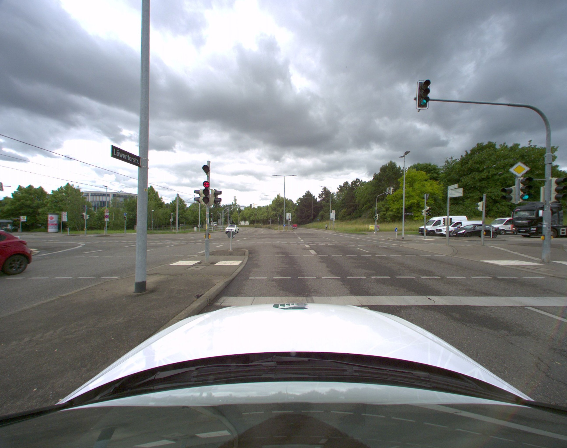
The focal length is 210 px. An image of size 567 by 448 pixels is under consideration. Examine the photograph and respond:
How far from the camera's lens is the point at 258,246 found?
14508 mm

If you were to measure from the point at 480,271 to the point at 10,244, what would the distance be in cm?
1467

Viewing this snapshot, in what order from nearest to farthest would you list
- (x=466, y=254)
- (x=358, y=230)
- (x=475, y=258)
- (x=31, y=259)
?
(x=31, y=259) → (x=475, y=258) → (x=466, y=254) → (x=358, y=230)

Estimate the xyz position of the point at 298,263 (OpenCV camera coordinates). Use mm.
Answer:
(414, 1537, 8064)

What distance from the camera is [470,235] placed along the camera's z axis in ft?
72.3

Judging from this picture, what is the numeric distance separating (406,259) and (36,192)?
3259 inches

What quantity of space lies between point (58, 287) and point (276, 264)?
593 cm

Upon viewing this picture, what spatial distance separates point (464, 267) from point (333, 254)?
4964 millimetres

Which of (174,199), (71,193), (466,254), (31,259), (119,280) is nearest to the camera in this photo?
(119,280)

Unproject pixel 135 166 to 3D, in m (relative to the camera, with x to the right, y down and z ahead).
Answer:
(-3.08, -1.13, 4.29)

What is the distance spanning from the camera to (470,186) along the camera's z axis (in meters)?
44.1

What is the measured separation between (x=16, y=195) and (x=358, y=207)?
89.2m

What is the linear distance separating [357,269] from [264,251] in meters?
5.88

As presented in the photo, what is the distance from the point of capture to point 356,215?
66.7m

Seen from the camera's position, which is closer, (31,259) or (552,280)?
(552,280)

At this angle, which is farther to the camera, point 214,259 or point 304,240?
point 304,240

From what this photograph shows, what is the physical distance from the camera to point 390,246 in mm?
14060

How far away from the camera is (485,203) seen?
45.5ft

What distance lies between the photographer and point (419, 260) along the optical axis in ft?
28.3

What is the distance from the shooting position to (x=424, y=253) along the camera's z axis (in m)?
10.9

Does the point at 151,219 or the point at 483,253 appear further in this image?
the point at 151,219

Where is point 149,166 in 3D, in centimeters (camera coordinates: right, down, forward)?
(-299, -120, 459)

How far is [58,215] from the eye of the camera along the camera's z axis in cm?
4537
